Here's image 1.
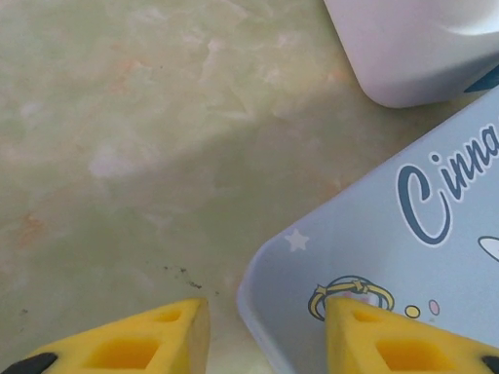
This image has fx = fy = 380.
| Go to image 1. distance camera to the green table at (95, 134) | 18 centimetres |
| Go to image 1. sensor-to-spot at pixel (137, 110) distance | 19 centimetres |
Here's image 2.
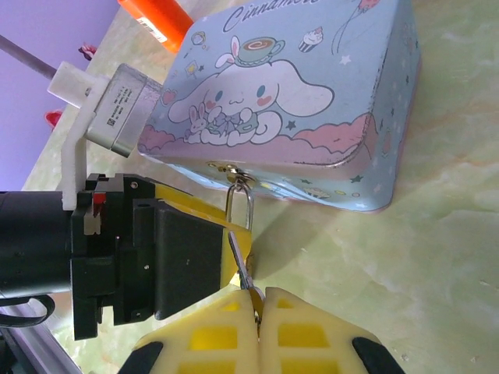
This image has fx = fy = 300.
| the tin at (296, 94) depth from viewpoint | 16 centimetres |
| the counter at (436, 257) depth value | 16 centimetres |
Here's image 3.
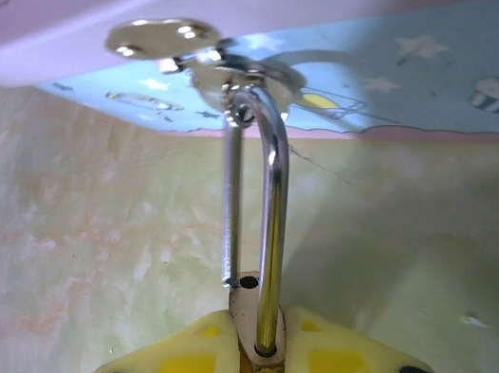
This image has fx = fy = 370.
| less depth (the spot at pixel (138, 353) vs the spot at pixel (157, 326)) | The spot at pixel (138, 353) |
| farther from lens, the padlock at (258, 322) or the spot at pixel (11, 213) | The spot at pixel (11, 213) |
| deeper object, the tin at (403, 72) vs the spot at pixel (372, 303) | The spot at pixel (372, 303) |
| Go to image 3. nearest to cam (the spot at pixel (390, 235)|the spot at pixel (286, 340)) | The spot at pixel (286, 340) |
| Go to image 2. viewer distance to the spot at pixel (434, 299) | 16 centimetres |
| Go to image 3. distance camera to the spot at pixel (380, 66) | 6 centimetres |
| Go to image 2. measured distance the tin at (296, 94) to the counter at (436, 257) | 12 centimetres |
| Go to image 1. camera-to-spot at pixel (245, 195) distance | 18 centimetres |
